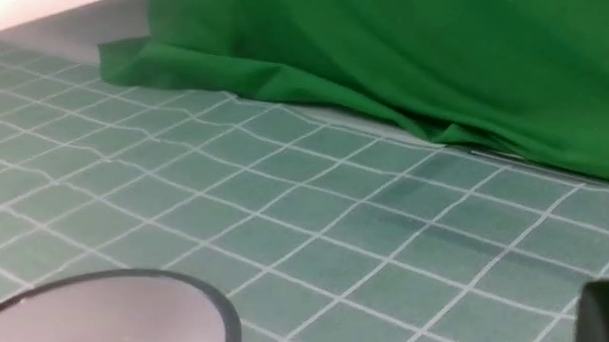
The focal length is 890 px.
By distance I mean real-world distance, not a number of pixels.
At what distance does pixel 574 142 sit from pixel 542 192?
0.045 meters

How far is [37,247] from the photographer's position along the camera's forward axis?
50.3 cm

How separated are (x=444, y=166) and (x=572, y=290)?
0.145 meters

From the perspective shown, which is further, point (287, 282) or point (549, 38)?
point (549, 38)

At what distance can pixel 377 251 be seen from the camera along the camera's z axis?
460mm

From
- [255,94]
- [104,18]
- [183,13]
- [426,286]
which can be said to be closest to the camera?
[426,286]

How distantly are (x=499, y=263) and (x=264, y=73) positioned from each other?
28.1 cm

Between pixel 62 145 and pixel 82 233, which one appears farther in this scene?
pixel 62 145

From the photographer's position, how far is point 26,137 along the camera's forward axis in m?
0.648

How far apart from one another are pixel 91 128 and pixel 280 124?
13.8 cm

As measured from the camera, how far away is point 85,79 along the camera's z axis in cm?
74.5

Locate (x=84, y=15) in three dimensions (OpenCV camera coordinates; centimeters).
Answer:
(-22.5, -16.0, 92.7)

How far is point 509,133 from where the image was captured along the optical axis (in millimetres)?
541

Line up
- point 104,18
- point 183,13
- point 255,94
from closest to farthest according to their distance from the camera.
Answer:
point 255,94 < point 183,13 < point 104,18

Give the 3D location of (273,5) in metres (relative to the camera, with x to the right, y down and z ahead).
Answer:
(-0.022, -0.121, 0.650)

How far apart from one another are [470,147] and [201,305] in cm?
25.8

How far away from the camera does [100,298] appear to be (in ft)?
1.203

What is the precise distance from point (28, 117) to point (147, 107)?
0.090 meters

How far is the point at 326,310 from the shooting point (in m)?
0.420

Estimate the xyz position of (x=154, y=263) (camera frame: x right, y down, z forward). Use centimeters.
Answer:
(-7.8, 4.8, 47.7)

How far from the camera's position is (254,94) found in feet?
2.176

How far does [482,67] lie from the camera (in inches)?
21.73
